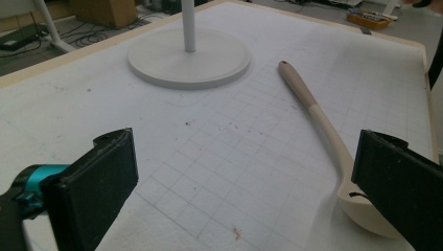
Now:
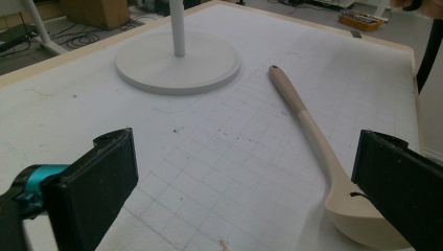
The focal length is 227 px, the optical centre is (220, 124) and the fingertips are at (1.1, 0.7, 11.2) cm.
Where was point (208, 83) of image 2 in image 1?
[218, 77]
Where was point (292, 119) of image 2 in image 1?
[302, 113]
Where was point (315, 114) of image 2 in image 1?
[325, 108]
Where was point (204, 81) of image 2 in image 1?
[214, 75]
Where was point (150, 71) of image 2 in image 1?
[162, 66]
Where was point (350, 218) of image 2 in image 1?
[363, 207]
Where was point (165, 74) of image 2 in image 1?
[176, 69]
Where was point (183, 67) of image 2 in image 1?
[193, 62]
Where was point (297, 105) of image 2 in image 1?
[307, 99]
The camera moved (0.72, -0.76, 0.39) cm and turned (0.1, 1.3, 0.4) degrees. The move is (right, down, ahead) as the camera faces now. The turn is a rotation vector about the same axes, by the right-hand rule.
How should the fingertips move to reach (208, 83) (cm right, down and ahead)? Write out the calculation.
In image 1: (218, 77)
Lens distortion: small
Without the rotation = (218, 77) rotated by (-0.1, -1.3, -0.4) degrees = (213, 77)
Disparity in y = 77 − 83 = -6 px, too small to triangulate
Depth by eye ≈ 32.7 cm
Right of the camera = (x − centre x) × depth / focal length = (208 − 220) × 32.7 / 227 = -1.7 cm
Down from the camera = (y − centre y) × depth / focal length = (83 − 124) × 32.7 / 227 = -5.9 cm
From the fingertips = (right, down, depth) − fingertips = (-1.7, -5.9, 32.7) − (1.1, 0.7, 11.2) = (-2.8, -6.6, 21.5) cm
If I closed now, would that point be between the fingertips? no
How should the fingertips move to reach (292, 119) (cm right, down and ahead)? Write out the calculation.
In image 1: (302, 113)
Lens distortion: small
Without the rotation = (302, 113) rotated by (-0.1, -1.3, -0.4) degrees = (296, 113)
Disparity in y = 113 − 119 = -6 px, too small to triangulate
Depth by eye ≈ 29.6 cm
Right of the camera = (x − centre x) × depth / focal length = (292 − 220) × 29.6 / 227 = 9.4 cm
Down from the camera = (y − centre y) × depth / focal length = (119 − 124) × 29.6 / 227 = -0.7 cm
From the fingertips = (right, down, depth) − fingertips = (9.4, -0.7, 29.6) − (1.1, 0.7, 11.2) = (8.3, -1.4, 18.4) cm
If I closed now, would that point be between the fingertips? no
